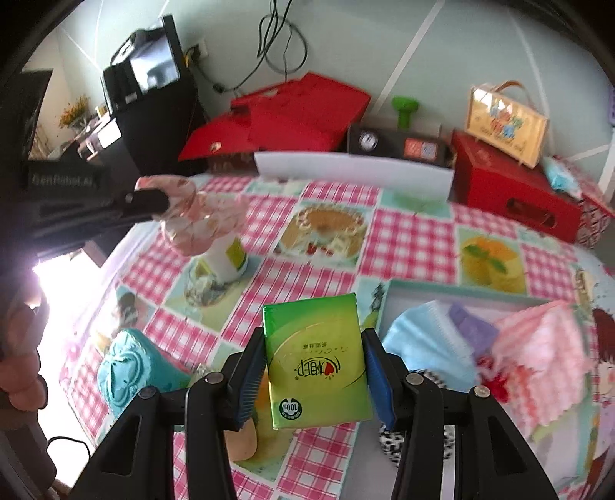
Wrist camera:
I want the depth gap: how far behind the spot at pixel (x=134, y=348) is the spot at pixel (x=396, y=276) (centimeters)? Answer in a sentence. The spot at pixel (x=396, y=276) sits 11.2 centimetres further back.
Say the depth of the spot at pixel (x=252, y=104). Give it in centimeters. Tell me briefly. Around 38.6 centimetres.
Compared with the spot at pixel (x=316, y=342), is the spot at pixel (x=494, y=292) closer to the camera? no
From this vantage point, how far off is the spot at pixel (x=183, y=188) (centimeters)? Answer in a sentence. I'd estimate 15.4 centimetres.
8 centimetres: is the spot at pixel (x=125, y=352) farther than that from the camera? yes
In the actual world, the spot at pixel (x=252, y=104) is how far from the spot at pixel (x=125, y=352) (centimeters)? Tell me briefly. Just about 47.7 centimetres.
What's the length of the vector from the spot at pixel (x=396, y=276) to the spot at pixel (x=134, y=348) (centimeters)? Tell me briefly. Around 28.4 centimetres.
